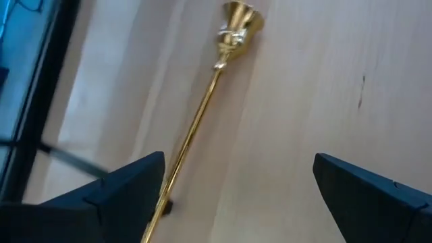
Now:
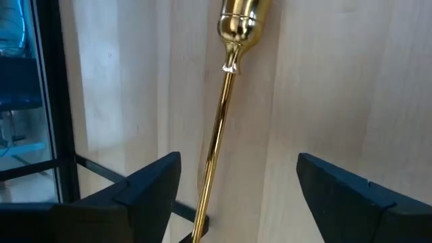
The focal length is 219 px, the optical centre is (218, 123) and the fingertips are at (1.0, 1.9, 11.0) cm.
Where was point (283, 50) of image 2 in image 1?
[255, 68]
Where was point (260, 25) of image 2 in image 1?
[246, 44]
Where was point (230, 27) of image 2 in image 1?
[224, 39]
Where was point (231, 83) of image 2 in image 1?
[218, 78]
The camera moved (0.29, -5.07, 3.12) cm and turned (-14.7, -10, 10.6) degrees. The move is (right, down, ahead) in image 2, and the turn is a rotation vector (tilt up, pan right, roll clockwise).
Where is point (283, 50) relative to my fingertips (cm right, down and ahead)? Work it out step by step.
Match in image 1: (255, 68)
Lens distortion: small
Without the rotation = (255, 68) rotated by (14.7, 10, -10.6) degrees = (284, -13)
Parallax in y = -13 − 50 = -63 px
Pixels from centre = -13 − 123 = -136 px
Depth = (focal length × move down − pixels from centre × move ahead) ÷ parallax = (219 × (-5.07) − (-136) × 3.12) ÷ (-63) = (-1110.33 − (-424.32)) ÷ (-63) = -686.01 ÷ (-63) = 10.9 cm
Right of the camera = (x − centre x) × depth ÷ focal length = (283 − 218) × 10.9 ÷ 219 = 3.2 cm
Down from the camera = (y − centre y) × depth ÷ focal length = (50 − 123) × 10.9 ÷ 219 = -3.6 cm
From the fingertips = (right, down, depth) − fingertips = (3.2, -3.6, 10.9) − (1.0, 1.9, 11.0) = (2.2, -5.5, -0.1) cm
Between the fingers? no
